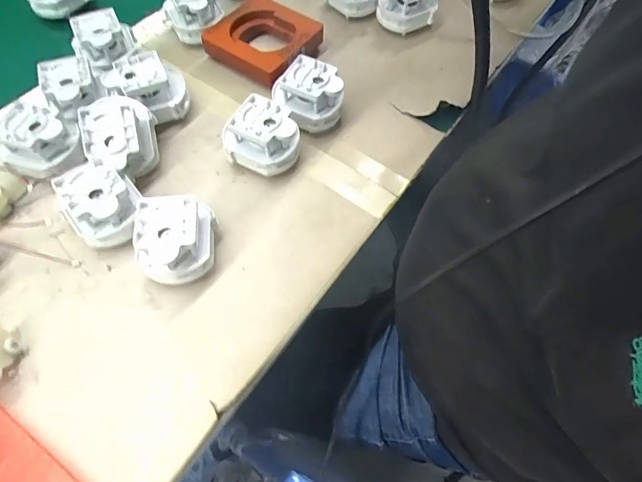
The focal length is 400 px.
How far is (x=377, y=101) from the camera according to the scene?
0.44 meters

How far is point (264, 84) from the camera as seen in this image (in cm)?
43.3

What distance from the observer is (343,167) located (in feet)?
1.28

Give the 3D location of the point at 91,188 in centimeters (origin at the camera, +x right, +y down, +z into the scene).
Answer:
(-17.9, -4.1, 31.4)

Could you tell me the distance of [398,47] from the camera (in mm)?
468

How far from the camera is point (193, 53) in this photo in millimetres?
454

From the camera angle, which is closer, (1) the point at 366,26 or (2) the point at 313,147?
(2) the point at 313,147

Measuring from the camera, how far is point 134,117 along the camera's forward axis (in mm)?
344

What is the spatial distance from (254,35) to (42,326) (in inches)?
14.27

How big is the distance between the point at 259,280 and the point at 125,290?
107 mm

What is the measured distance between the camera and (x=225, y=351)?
11.96 inches

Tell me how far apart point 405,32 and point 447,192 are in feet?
0.78

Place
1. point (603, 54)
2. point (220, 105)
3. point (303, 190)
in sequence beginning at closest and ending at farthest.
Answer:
point (603, 54) < point (303, 190) < point (220, 105)

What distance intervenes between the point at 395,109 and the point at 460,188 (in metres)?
0.14

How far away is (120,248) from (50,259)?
54 mm

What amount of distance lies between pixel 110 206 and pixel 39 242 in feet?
0.27

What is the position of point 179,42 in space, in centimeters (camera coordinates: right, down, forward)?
(-15.7, -22.0, 44.6)

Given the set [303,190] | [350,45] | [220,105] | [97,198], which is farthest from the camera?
[350,45]

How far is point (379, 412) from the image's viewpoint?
0.45 meters

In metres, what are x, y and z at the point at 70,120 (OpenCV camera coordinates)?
(-0.229, -0.110, 0.369)

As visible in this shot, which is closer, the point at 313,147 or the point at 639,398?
the point at 639,398

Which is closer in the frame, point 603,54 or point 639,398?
point 639,398

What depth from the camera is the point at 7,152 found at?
1.126 ft
